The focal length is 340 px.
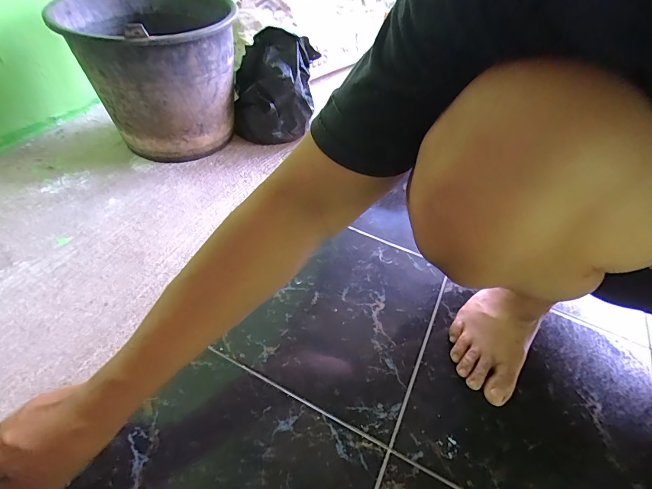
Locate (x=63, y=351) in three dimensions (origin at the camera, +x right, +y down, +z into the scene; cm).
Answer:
(-33.3, 13.6, 43.4)

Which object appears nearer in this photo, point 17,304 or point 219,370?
point 219,370

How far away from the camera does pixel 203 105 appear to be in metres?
0.633

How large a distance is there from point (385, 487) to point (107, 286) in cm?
45.6

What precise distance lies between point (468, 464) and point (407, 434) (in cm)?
7.2

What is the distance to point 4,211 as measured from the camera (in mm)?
591

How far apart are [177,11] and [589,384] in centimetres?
103.0

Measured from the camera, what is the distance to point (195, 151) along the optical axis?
0.701 m

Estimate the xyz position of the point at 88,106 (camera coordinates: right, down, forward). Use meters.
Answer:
(-0.577, -0.337, 0.831)

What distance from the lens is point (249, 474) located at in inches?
14.24

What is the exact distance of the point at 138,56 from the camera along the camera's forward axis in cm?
52.1

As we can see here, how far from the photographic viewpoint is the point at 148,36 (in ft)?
1.649

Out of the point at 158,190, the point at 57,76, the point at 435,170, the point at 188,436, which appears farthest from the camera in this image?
the point at 57,76

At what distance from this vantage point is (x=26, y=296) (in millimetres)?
484

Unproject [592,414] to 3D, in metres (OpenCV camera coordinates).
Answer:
(0.338, 0.216, 0.433)

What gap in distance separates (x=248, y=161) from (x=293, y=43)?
25.1 cm

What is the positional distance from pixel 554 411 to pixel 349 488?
27.8 cm

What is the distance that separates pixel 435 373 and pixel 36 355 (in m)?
0.508

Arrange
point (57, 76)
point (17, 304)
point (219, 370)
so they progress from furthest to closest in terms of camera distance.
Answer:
point (57, 76) → point (17, 304) → point (219, 370)

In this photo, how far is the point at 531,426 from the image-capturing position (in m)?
0.418

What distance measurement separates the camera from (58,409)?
28.9 cm

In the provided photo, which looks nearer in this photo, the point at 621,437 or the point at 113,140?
the point at 621,437

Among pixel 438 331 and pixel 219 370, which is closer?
pixel 219 370
